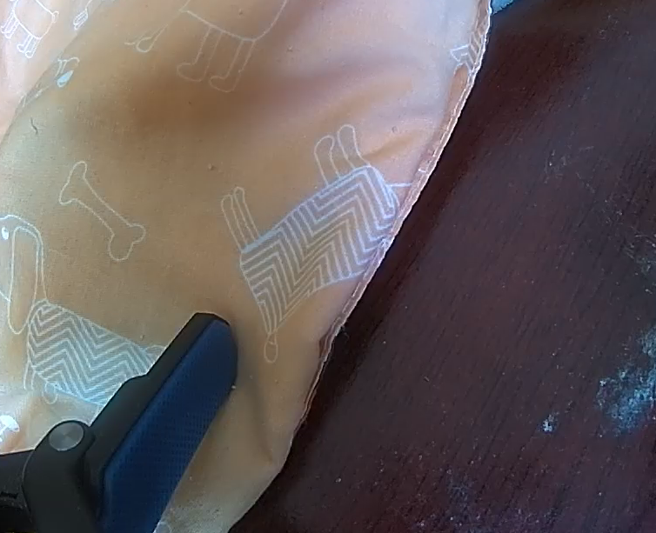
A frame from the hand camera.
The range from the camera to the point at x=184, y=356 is 0.08 meters.
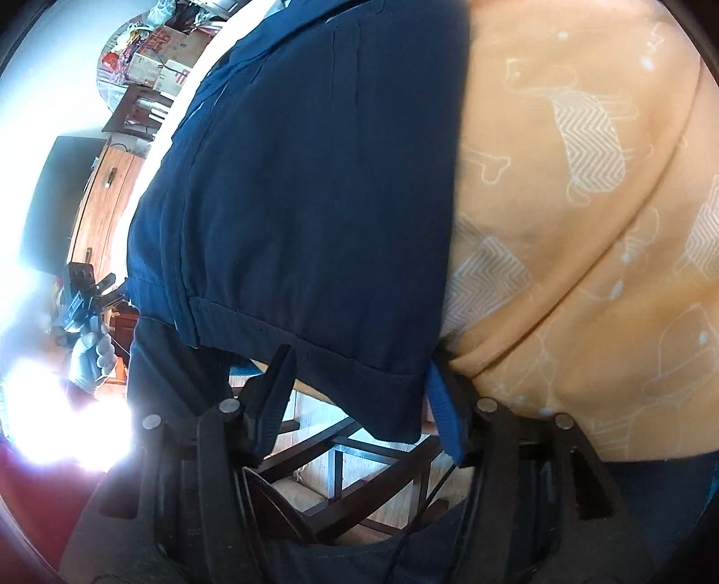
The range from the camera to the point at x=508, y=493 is 0.04 meters.
